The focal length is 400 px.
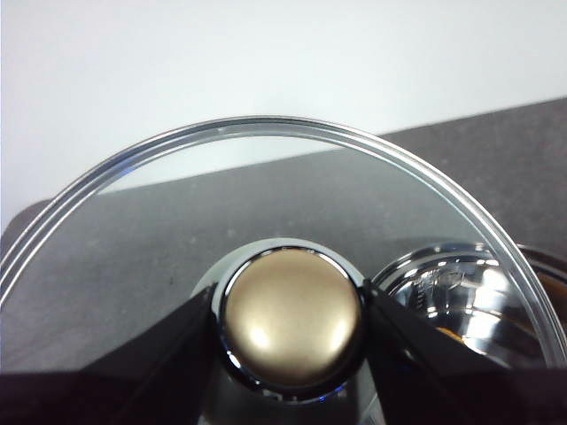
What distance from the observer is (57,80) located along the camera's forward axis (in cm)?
67.5

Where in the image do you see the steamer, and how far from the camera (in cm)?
(461, 293), 41.3 cm

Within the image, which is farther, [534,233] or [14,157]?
[14,157]

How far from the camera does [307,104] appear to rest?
763 millimetres

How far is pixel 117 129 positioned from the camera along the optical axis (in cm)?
73.8

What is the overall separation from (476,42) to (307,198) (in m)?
0.424

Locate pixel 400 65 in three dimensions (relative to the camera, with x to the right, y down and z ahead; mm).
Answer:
(204, -274, 746)

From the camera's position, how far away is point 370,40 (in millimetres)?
711

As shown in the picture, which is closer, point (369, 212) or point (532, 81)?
point (369, 212)

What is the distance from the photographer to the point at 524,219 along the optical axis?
603 mm

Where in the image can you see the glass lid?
[160, 230]

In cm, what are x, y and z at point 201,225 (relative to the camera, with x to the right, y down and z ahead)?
(-15.7, 2.2, 71.4)

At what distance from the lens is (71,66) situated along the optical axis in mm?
665

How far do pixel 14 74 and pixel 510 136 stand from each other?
87.7 centimetres

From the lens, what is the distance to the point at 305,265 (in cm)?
10.7

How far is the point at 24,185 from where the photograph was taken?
30.89 inches

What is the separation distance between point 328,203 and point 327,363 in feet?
2.017

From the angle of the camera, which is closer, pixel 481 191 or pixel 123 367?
pixel 123 367

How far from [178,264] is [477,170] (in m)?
0.532
